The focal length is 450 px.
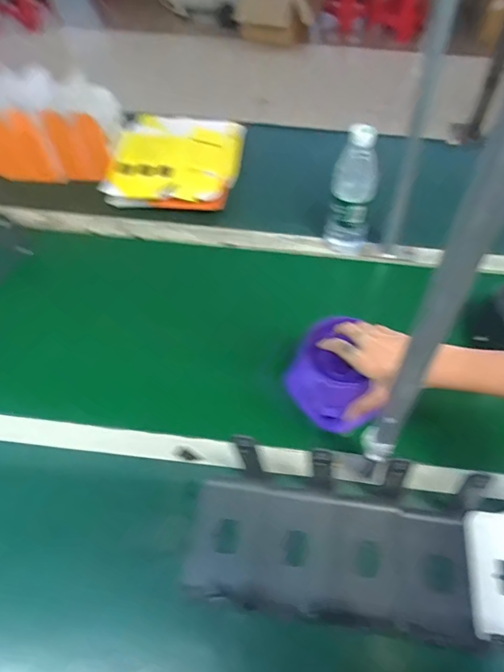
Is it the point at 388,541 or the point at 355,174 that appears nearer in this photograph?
the point at 388,541

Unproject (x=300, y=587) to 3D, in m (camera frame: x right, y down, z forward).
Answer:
(0.057, 0.293, 0.507)

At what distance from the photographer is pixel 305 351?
0.615 metres

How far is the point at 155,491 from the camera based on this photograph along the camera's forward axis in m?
0.578

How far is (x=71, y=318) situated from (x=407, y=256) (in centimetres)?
62.8

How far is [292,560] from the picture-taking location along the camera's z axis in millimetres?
524

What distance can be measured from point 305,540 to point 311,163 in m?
0.833

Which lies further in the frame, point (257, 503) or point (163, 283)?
point (163, 283)

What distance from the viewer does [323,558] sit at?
52.6 centimetres

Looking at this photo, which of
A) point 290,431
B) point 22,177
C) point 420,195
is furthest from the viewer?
point 420,195

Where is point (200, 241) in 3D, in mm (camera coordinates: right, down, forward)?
(-101, -185, 896)

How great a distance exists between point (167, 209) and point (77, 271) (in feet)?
0.858

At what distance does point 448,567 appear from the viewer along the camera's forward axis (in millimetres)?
516

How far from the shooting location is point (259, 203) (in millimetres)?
1024

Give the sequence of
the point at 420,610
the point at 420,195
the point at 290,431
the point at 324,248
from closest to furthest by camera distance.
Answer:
the point at 420,610 < the point at 290,431 < the point at 324,248 < the point at 420,195

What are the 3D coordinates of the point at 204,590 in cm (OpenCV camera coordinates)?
(-5.4, 29.2, 50.7)

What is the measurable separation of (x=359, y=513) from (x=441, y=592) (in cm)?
12.5

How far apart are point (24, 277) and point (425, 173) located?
115.6cm

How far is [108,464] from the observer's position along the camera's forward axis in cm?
60.1

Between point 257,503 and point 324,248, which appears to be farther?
point 324,248

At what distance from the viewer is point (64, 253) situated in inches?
30.75

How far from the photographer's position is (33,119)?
2.971 feet

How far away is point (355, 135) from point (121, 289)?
459 millimetres
